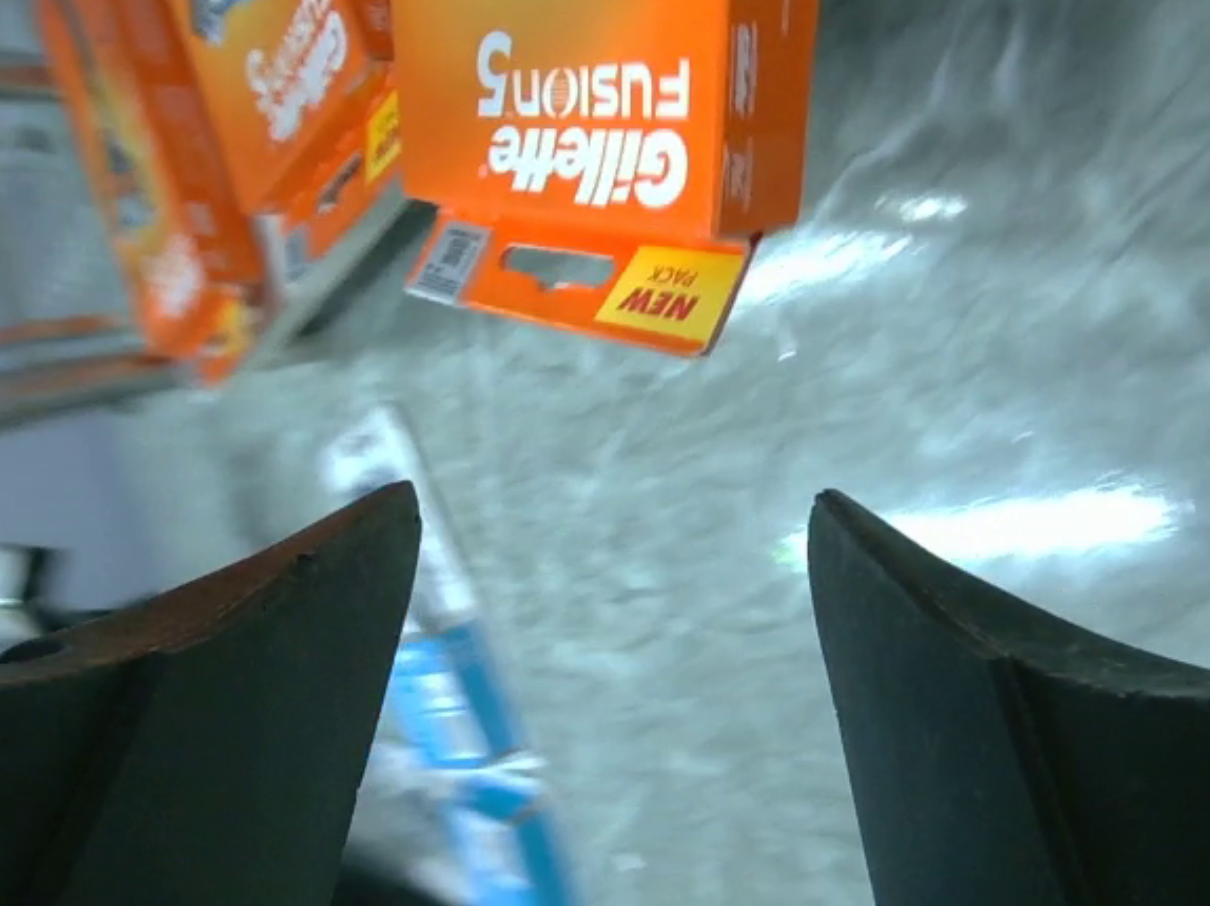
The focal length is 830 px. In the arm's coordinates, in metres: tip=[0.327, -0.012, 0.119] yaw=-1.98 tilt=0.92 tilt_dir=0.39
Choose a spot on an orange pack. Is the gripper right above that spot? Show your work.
Orange pack: pixel (606, 64)
Where the gripper would land: (899, 387)
Offset right in the picture ~ -0.018 m
Offset up in the picture ~ 0.077 m
Picture right, in the arm's axes = (cos(yaw), sin(yaw)) = (cos(-1.98), sin(-1.98)) = (-0.398, -0.917)
Picture up, in the arm's axes = (-sin(yaw), cos(yaw)) = (0.917, -0.398)
Move = offset right * picture right + offset up * picture up = -0.018 * (-0.398, -0.917) + 0.077 * (0.917, -0.398) = (0.078, -0.014) m
Target = tip + move = (0.327, -0.012) + (0.078, -0.014) = (0.405, -0.026) m
Distance to move = sqrt(0.078**2 + (-0.014)**2) = 0.079 m
Lined up (within 0.02 m)? 0.079 >= 0.02, so no
